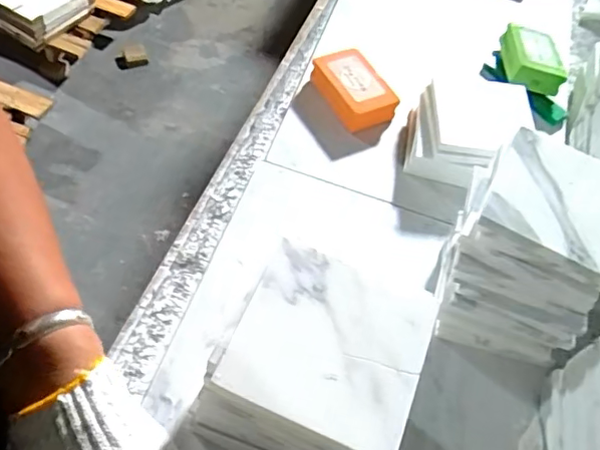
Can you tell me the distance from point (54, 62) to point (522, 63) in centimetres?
121.7

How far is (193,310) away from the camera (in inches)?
19.22

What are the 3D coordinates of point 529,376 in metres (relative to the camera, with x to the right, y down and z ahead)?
(0.189, 0.126, 0.486)

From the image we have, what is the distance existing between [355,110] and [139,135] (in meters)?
1.017

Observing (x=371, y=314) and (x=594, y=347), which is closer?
(x=371, y=314)

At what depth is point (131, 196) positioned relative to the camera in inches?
54.27

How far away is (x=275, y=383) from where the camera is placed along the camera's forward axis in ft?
0.978

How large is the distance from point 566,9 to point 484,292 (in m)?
0.480

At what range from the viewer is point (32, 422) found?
11.48 inches

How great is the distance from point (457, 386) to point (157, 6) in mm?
1409

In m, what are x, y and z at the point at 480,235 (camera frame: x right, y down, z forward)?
(0.124, 0.007, 0.405)

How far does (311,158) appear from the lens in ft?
1.905

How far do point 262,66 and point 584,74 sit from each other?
3.378 feet

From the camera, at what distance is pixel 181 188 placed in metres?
1.403

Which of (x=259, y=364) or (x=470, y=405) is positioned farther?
(x=470, y=405)

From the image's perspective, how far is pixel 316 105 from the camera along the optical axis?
24.43 inches

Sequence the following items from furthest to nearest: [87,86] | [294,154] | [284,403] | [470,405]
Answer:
[87,86] → [294,154] → [470,405] → [284,403]

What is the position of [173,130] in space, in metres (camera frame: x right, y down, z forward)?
(-0.337, -0.249, 1.506)

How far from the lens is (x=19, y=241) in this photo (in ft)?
1.026

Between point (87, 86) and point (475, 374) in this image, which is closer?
point (475, 374)

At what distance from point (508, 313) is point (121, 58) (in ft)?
4.444

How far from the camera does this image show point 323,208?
1.809 ft

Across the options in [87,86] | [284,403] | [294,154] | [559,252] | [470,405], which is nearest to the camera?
[284,403]
